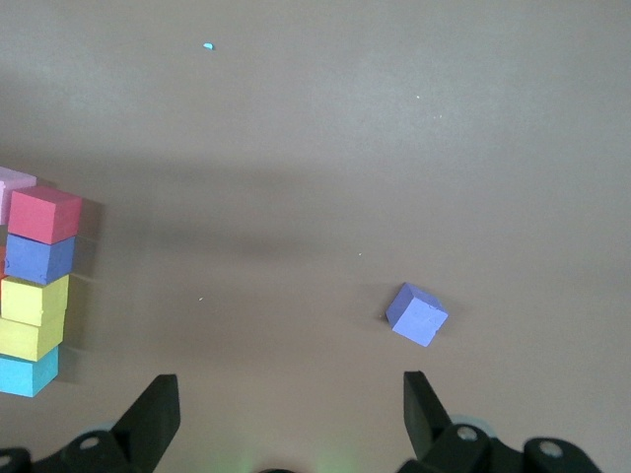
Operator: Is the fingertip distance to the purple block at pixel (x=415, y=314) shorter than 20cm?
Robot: no
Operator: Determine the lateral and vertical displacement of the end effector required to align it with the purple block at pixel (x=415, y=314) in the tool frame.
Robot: right by 15.2cm and down by 9.1cm
